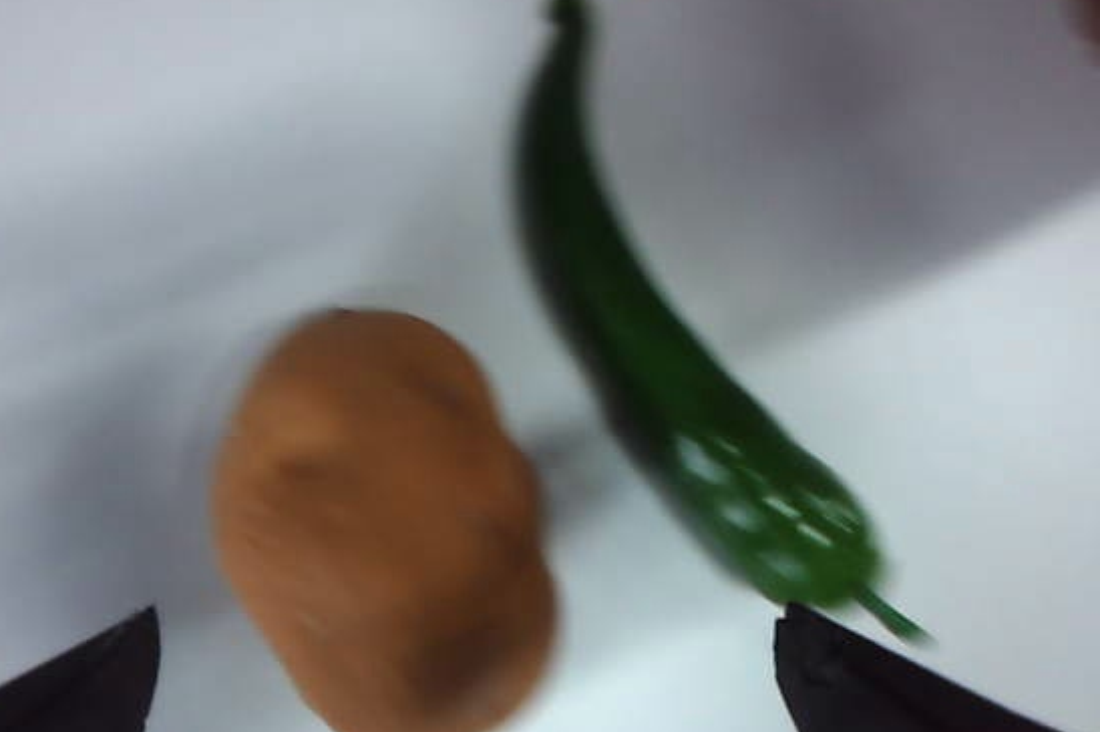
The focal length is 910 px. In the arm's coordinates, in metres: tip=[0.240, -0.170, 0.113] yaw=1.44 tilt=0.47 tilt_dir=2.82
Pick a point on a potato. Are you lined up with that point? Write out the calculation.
Potato: at (379, 503)
Spot straight below the gripper: (457, 624)
Error right in the image ≈ -0.014 m
Error up in the image ≈ 0.021 m
Image right, in the arm's axes = (cos(yaw), sin(yaw)) = (cos(1.44), sin(1.44)) = (0.130, 0.991)
Image up, in the arm's axes = (-sin(yaw), cos(yaw)) = (-0.991, 0.130)
Move = error right × image right + error up × image up = -0.014 × (0.130, 0.991) + 0.021 × (-0.991, 0.130) = (-0.023, -0.011) m
New position = tip + move = (0.240, -0.170) + (-0.023, -0.011) = (0.217, -0.181) m
Length of the move = √((-0.023)² + (-0.011)²) = 0.025 m
Lined up (within 0.02 m)? 0.025 ≥ 0.02, so no
